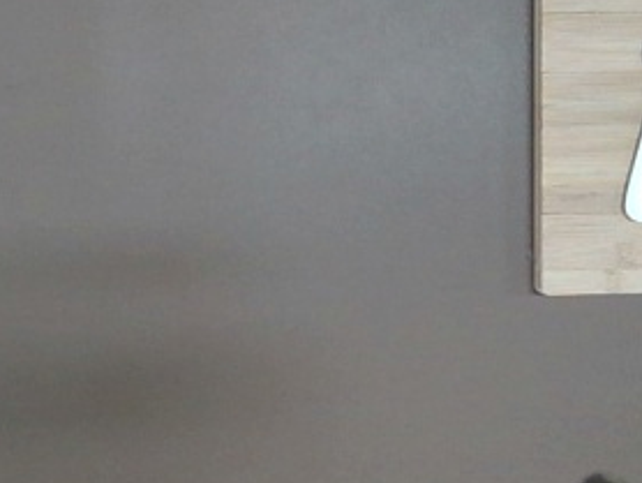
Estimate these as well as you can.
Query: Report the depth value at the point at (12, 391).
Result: 606mm
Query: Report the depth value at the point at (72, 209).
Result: 595mm
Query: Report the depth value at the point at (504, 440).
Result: 631mm
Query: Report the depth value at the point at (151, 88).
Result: 590mm
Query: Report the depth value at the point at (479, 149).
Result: 608mm
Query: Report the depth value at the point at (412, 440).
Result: 627mm
